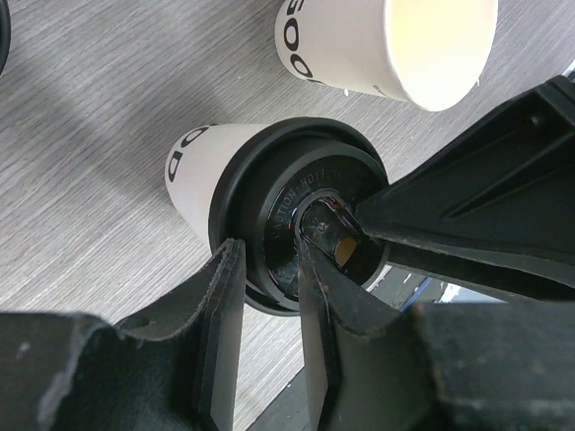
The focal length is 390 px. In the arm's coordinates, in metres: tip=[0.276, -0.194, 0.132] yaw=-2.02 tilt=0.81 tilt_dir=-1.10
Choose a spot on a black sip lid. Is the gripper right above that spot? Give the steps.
Black sip lid: pixel (297, 207)
Going straight down, the gripper lands at: (267, 244)
Offset right in the picture ≈ 0.014 m
Offset up in the picture ≈ 0.013 m
Picture right, in the arm's axes = (cos(yaw), sin(yaw)) = (cos(-2.02), sin(-2.02)) = (-0.434, -0.901)
Picture up, in the arm's axes = (-sin(yaw), cos(yaw)) = (0.901, -0.434)
Move = offset right · picture right + offset up · picture up = 0.014 · (-0.434, -0.901) + 0.013 · (0.901, -0.434) = (0.006, -0.018) m
Goal = tip + move = (0.276, -0.194) + (0.006, -0.018) = (0.282, -0.212) m
Distance to move = √(0.006² + (-0.018)²) = 0.019 m
Lined up (within 0.02 m)? 0.019 < 0.02, so yes
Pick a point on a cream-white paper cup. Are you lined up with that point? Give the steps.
Cream-white paper cup: pixel (190, 168)
Going straight down, the gripper lands at: (267, 244)
Offset right in the picture ≈ -0.007 m
Offset up in the picture ≈ 0.021 m
Picture right, in the arm's axes = (cos(yaw), sin(yaw)) = (cos(-2.02), sin(-2.02)) = (-0.434, -0.901)
Picture up, in the arm's axes = (-sin(yaw), cos(yaw)) = (0.901, -0.434)
Move = offset right · picture right + offset up · picture up = -0.007 · (-0.434, -0.901) + 0.021 · (0.901, -0.434) = (0.022, -0.003) m
Goal = tip + move = (0.276, -0.194) + (0.022, -0.003) = (0.298, -0.197) m
Distance to move = √(0.022² + (-0.003)²) = 0.022 m
Lined up (within 0.02 m)? 0.022 ≥ 0.02, so no
